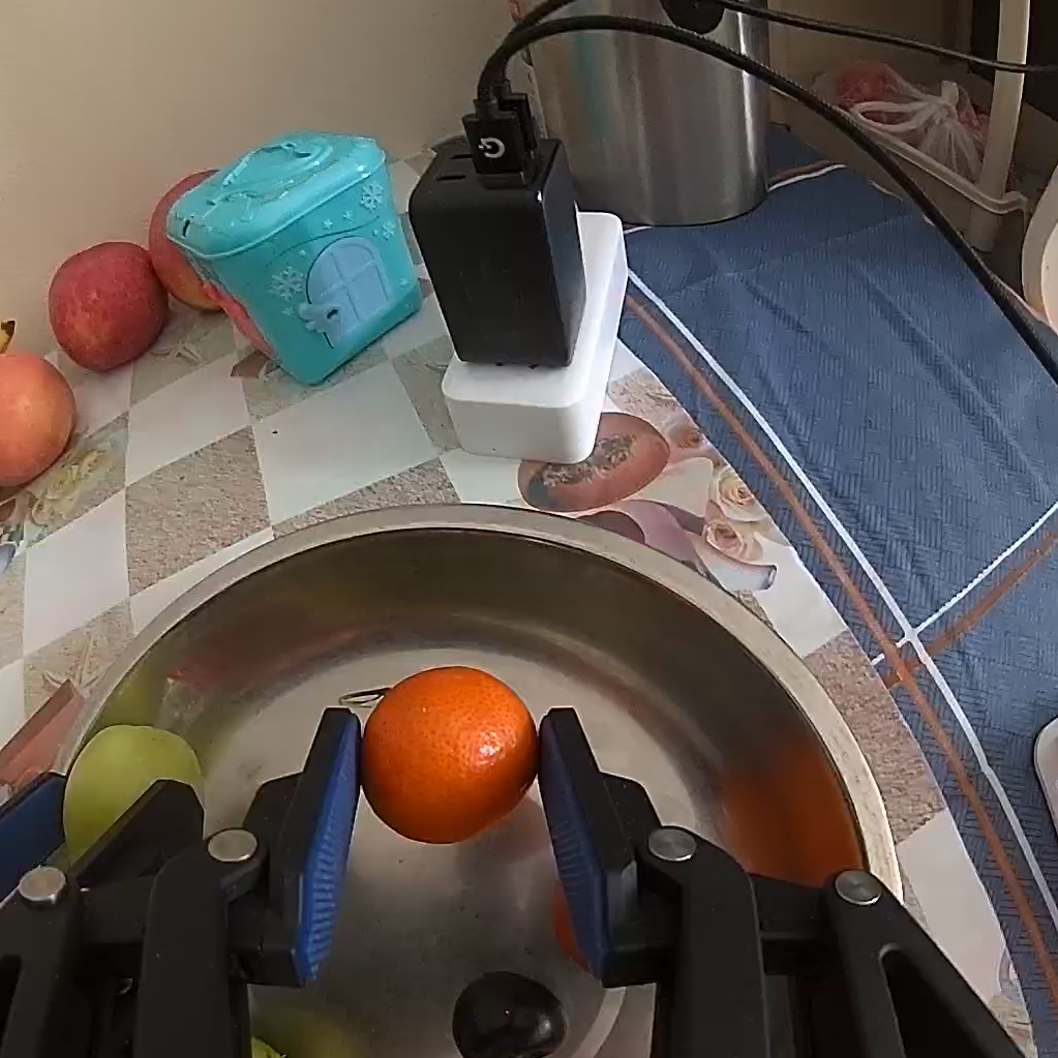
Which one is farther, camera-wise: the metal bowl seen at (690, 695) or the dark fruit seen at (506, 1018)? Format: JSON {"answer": "metal bowl"}
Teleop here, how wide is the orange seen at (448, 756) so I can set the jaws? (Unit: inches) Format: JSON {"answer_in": 1.3}
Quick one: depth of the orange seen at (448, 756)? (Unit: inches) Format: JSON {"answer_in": 4.2}
